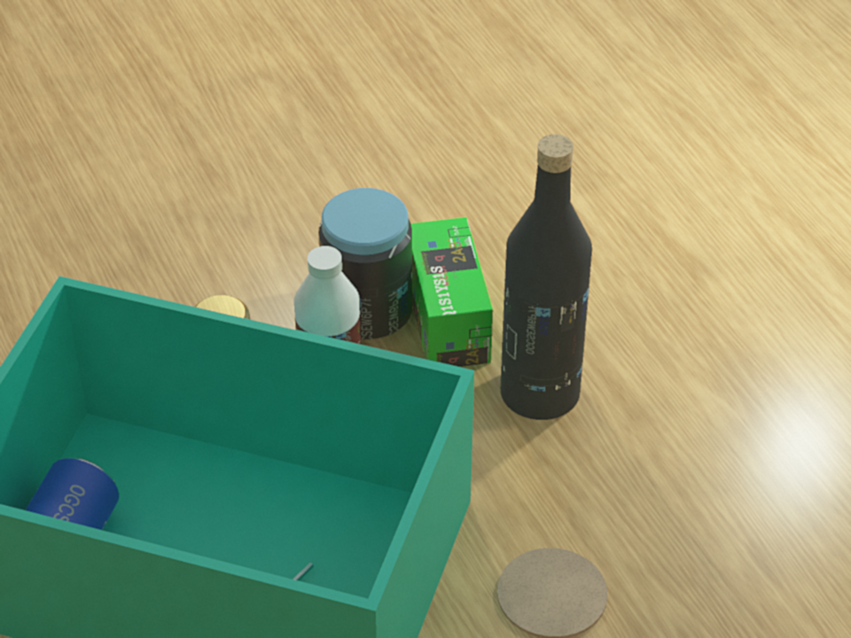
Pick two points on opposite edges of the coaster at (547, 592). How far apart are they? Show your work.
Real span ~ 9.4 cm
Endpoints: (497, 592), (606, 592)
Apparent span = 606 - 497 = 109 px
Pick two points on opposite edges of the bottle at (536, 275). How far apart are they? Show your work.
Real span ~ 7.6 cm
Endpoints: (504, 274), (590, 279)
Apparent span = sqrt((590 - 504)**2 + (279 - 274)**2) = 86 px
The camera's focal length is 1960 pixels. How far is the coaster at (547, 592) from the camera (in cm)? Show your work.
Depth = focal length * real span / apparent span = 1960 * 9.4 / 109 = 169.0 cm
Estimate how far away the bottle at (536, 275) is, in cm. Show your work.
Depth = focal length * real span / apparent span = 1960 * 7.6 / 86 = 173.2 cm
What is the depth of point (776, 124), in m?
2.139
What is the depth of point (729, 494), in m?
1.768
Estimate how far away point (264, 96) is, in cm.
217.2
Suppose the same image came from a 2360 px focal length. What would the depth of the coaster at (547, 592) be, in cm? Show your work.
Depth = focal length * real span / apparent span = 2360 * 9.4 / 109 = 203.5 cm
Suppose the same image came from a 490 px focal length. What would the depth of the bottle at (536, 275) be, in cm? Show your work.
Depth = focal length * real span / apparent span = 490 * 7.6 / 86 = 43.3 cm
